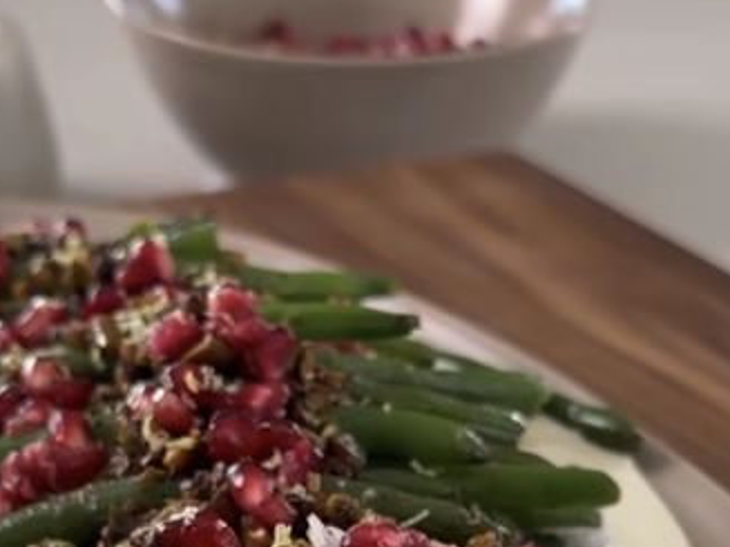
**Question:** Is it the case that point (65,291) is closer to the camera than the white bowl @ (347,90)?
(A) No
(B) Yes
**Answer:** B

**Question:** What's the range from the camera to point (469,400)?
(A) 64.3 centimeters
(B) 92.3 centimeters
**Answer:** A

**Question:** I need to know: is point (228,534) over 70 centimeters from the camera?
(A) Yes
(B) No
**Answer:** B

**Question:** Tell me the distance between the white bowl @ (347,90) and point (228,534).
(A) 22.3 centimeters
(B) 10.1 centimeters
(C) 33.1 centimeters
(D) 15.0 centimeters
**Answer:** C

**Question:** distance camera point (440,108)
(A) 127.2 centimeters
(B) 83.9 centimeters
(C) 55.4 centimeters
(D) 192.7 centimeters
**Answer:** B

